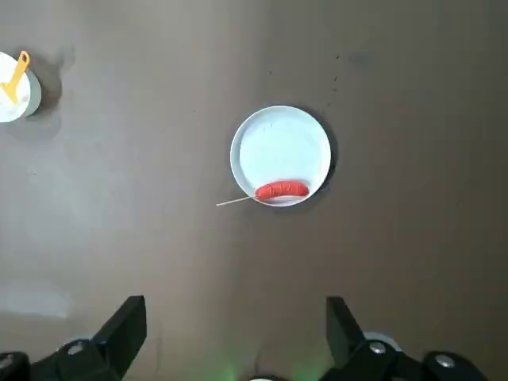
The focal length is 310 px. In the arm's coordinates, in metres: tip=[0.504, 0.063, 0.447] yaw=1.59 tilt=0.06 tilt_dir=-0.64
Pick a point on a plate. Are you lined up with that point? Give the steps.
Plate: pixel (281, 143)
Spot straight below the gripper: (259, 183)
Gap right in the picture ≈ 0.040 m
Gap up in the picture ≈ 0.075 m
Picture right, in the arm's axes = (cos(yaw), sin(yaw)) = (cos(1.59), sin(1.59)) = (-0.019, 1.000)
Picture up, in the arm's axes = (-sin(yaw), cos(yaw)) = (-1.000, -0.019)
Move = gap right * picture right + gap up * picture up = 0.040 * (-0.019, 1.000) + 0.075 * (-1.000, -0.019) = (-0.076, 0.039) m
New position = tip + move = (0.504, 0.063) + (-0.076, 0.039) = (0.428, 0.102) m
Length of the move = sqrt((-0.076)^2 + 0.039^2) = 0.085 m
Lined up (within 0.02 m)? 0.085 >= 0.02, so no
